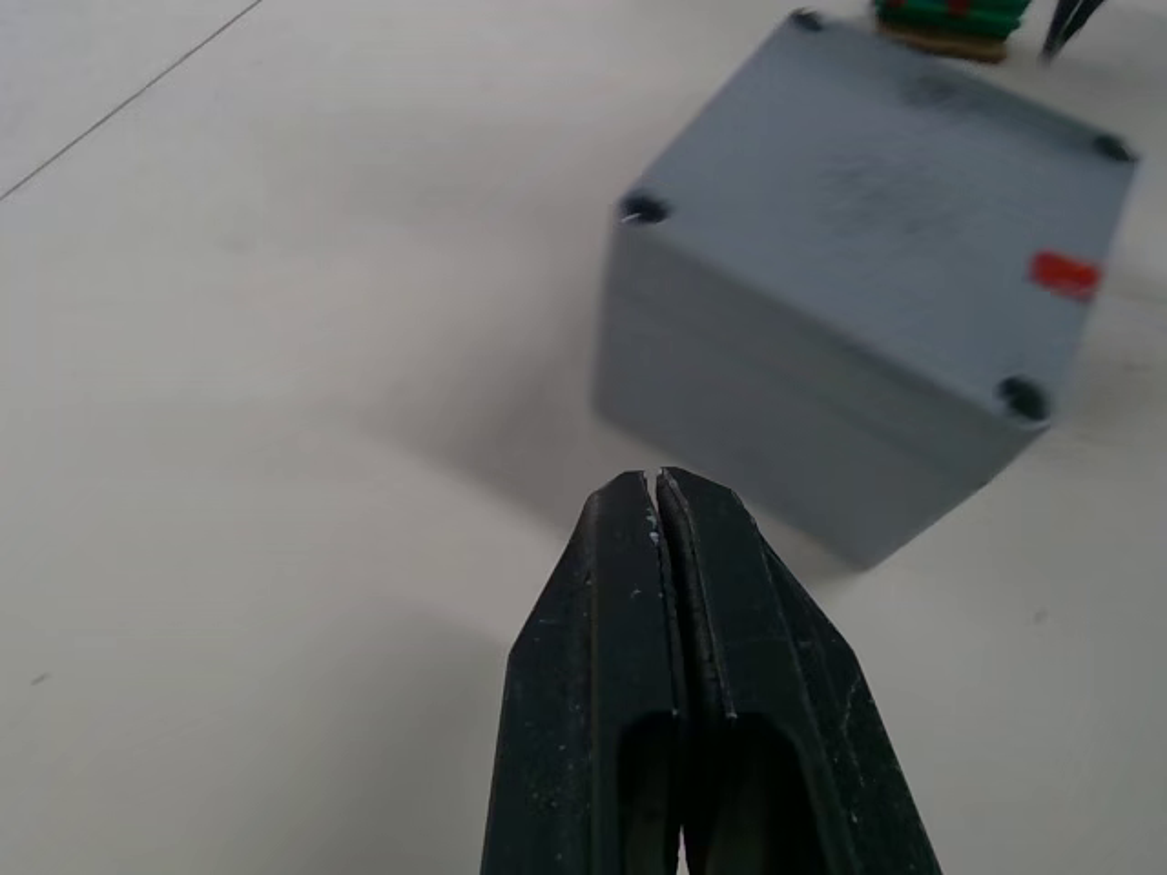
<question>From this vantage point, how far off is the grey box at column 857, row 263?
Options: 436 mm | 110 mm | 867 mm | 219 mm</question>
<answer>110 mm</answer>
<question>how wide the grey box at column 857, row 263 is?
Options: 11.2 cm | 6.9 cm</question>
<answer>6.9 cm</answer>
